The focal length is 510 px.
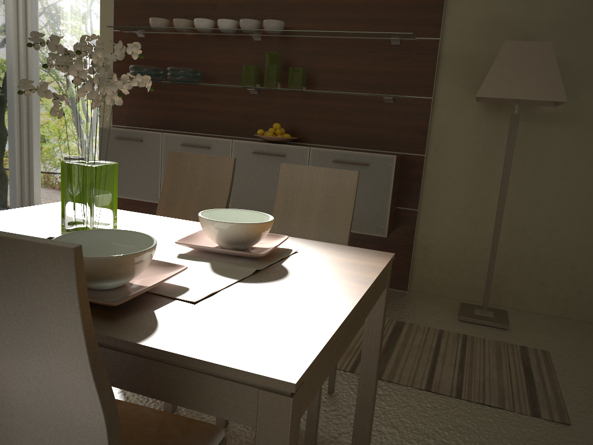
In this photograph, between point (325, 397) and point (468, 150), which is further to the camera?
point (468, 150)

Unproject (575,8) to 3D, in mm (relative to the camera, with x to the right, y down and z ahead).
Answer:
(1803, -1377, 3314)

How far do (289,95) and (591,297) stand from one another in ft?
8.60

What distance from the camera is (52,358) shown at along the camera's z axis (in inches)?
29.4

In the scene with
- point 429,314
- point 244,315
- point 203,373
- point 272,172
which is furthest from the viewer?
point 272,172

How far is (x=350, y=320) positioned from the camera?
121cm

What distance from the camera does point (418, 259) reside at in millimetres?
3905

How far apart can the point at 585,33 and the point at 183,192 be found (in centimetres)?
277

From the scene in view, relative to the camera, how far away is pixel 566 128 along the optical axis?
3437mm

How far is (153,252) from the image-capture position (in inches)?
45.5

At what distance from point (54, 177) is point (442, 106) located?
12.4 feet

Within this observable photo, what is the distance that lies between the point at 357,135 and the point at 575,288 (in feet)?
6.17

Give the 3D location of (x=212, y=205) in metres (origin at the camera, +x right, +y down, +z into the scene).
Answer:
(-0.39, -0.08, 2.36)

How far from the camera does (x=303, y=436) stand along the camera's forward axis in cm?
201

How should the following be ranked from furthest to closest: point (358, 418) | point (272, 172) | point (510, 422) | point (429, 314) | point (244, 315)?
1. point (272, 172)
2. point (429, 314)
3. point (510, 422)
4. point (358, 418)
5. point (244, 315)

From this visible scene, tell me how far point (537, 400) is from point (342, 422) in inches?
39.4

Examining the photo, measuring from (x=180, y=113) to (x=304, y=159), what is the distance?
4.36ft

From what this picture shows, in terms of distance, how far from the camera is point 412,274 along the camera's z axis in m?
3.94

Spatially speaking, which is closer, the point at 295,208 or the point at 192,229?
the point at 192,229

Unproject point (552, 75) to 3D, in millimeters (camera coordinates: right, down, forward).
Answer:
(1479, -849, 2971)

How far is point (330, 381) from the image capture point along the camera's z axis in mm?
2331

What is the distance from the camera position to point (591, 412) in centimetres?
237

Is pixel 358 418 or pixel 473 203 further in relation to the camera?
pixel 473 203
